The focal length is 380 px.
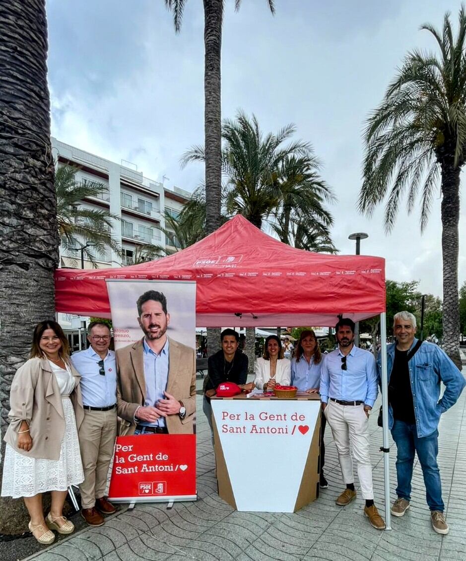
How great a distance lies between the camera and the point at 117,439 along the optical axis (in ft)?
12.8

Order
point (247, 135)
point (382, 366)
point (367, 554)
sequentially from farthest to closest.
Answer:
1. point (247, 135)
2. point (382, 366)
3. point (367, 554)

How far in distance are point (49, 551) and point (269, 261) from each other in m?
3.20

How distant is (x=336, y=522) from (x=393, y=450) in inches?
112

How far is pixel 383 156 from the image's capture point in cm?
1173

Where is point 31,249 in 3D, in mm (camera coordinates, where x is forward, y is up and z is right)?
(3721, 301, -1970)

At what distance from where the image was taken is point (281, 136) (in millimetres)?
14539

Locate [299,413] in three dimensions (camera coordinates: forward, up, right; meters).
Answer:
(3.79, -1.32, 0.66)

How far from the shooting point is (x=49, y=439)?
126 inches

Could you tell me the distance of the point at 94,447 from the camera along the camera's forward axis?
3.65 metres

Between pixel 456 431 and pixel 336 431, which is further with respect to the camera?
pixel 456 431

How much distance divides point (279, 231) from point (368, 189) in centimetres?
586

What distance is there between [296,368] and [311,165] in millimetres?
12253

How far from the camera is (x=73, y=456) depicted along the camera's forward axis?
343cm

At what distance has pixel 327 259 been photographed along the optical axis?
3.80 meters

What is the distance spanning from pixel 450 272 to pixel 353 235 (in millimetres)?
3703

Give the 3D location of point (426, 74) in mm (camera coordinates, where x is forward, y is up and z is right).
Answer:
(10664, 5757, 5410)

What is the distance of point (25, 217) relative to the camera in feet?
12.1

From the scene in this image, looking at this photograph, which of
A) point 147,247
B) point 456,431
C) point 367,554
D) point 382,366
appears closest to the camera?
point 367,554

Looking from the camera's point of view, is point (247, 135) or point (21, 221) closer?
point (21, 221)

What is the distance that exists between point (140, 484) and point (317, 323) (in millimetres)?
3563

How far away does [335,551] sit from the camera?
3104mm

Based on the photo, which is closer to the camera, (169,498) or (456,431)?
(169,498)
